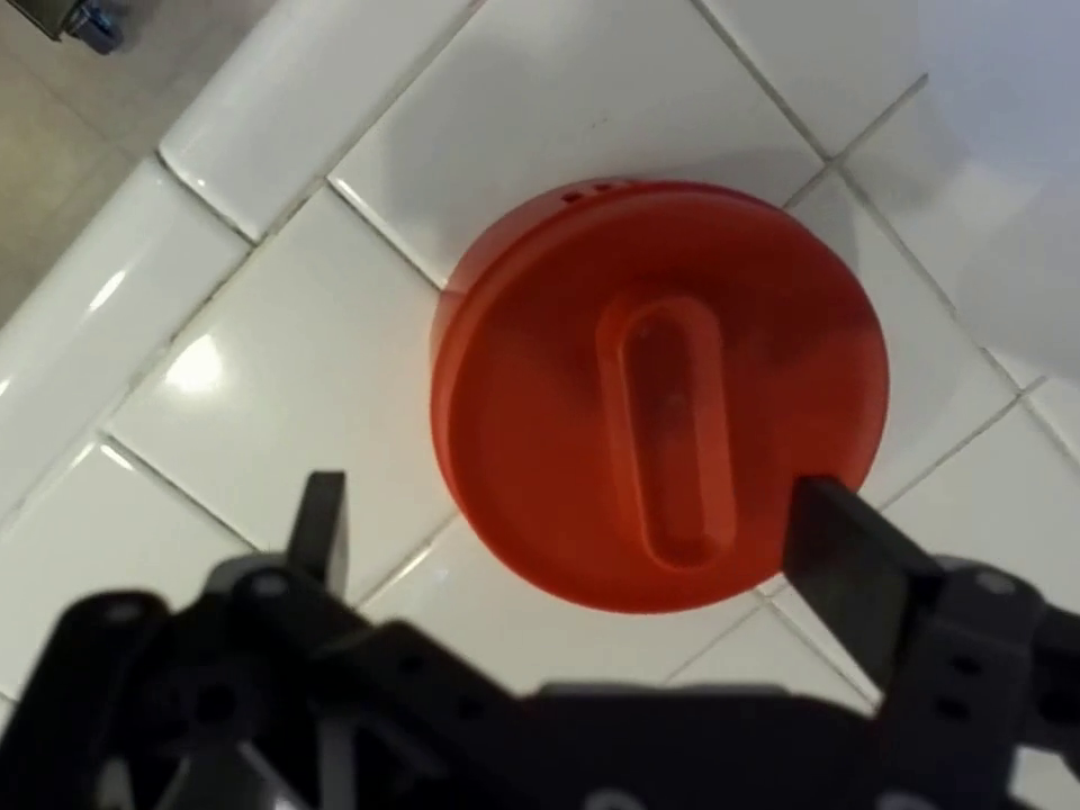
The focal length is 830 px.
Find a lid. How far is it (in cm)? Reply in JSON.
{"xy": [662, 367], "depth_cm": 20.2}
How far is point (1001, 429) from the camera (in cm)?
28.8
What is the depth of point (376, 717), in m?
0.086
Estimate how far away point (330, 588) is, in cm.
12.5
